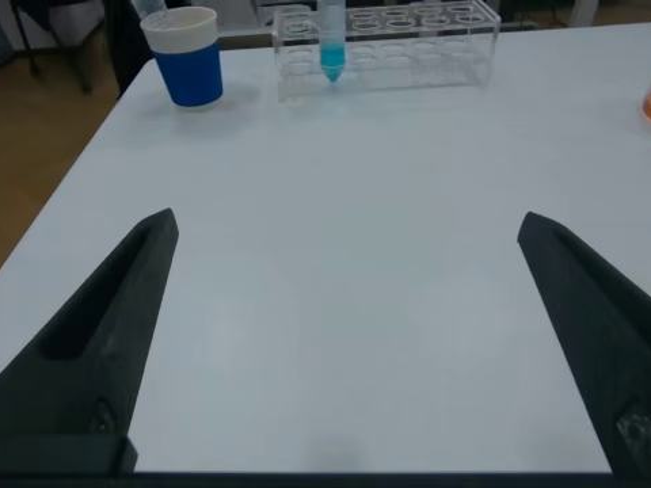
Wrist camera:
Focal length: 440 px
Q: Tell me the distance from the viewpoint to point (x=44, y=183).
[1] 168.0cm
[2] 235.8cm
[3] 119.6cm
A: 1
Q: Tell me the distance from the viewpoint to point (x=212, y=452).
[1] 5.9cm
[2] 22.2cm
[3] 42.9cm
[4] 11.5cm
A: 2
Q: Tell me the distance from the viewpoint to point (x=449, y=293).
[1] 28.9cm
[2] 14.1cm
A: 1
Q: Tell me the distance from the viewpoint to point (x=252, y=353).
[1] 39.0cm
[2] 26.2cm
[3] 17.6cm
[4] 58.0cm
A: 2
